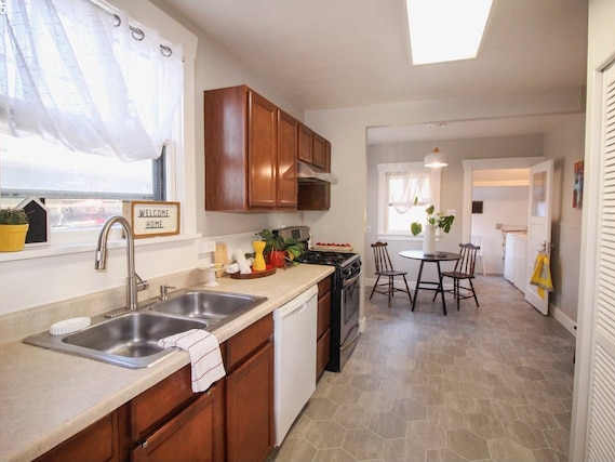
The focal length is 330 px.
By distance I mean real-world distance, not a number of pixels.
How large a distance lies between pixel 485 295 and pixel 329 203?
10.7 feet

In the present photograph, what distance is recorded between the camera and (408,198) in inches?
222

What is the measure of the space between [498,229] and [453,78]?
536 centimetres

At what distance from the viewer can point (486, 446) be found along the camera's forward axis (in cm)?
190

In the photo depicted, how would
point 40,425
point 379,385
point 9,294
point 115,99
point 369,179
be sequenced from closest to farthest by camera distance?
point 40,425 < point 9,294 < point 115,99 < point 379,385 < point 369,179

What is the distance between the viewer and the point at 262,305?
1.60 meters

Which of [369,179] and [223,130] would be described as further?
[369,179]

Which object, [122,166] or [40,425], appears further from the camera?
[122,166]

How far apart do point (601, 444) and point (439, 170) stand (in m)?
4.55

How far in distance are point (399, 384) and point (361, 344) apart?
0.78 m

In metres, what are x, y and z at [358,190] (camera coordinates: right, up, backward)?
(0.54, 0.43, -3.56)

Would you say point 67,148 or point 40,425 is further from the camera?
point 67,148

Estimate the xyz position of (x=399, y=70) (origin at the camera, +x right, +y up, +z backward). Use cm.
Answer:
(73, 128, -265)

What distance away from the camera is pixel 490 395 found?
7.89ft

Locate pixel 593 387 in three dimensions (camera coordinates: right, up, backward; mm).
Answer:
(1289, -706, -1508)

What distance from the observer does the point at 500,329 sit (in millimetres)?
3727

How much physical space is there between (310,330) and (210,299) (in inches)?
27.6

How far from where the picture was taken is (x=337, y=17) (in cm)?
193

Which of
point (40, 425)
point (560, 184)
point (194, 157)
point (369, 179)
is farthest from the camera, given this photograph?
point (369, 179)

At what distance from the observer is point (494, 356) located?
3048 millimetres

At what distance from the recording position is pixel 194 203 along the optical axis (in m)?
2.03

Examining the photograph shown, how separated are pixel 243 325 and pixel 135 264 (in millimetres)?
698

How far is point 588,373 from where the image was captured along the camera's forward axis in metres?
1.55
